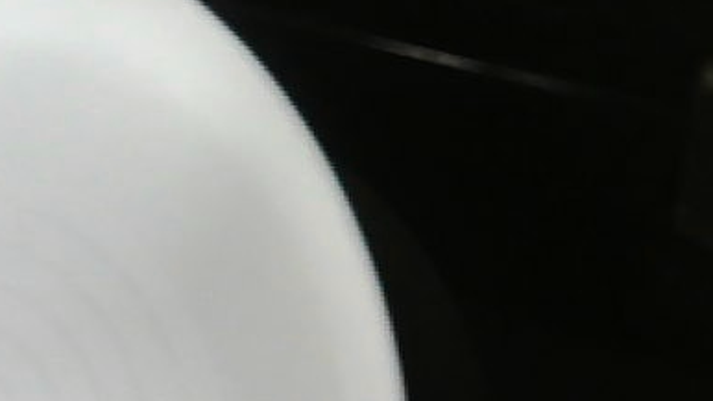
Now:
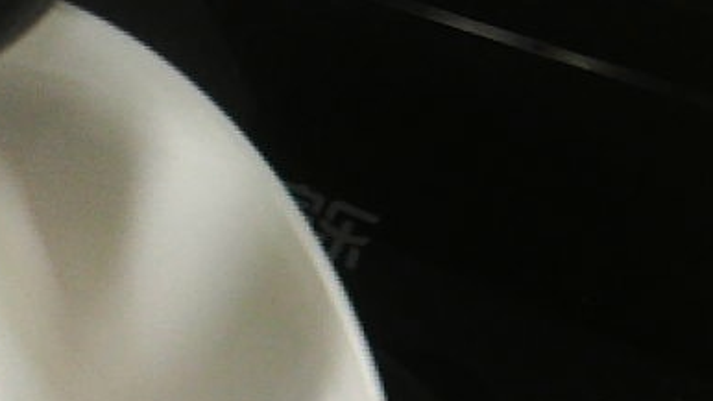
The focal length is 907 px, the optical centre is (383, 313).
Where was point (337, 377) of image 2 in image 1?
moved
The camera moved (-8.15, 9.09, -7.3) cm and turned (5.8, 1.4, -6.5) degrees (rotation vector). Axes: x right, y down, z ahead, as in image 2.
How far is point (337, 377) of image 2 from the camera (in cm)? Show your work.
Match in image 1: it moved, so can't triangulate
Depth by eye ≈ 13.8 cm
